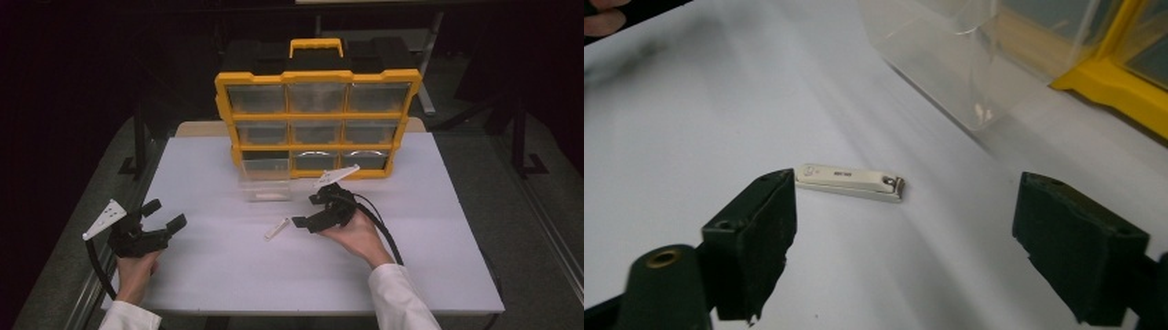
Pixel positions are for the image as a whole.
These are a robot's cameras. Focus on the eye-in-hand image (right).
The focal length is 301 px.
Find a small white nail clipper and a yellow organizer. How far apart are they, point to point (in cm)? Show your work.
Small white nail clipper: pixel (850, 182), depth ~ 17.3 cm
Yellow organizer: pixel (1113, 89), depth ~ 16.3 cm
Difference across the image ~ 15.4 cm
Depth difference = 17.3 - 16.3 = 1.0 cm
Total distance = sqrt(difference across the image**2 + depth difference**2) = sqrt(15.4**2 + 1.0**2) = 15.4 cm
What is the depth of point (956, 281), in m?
0.145
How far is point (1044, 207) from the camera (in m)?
0.084
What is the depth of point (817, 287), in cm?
15.6
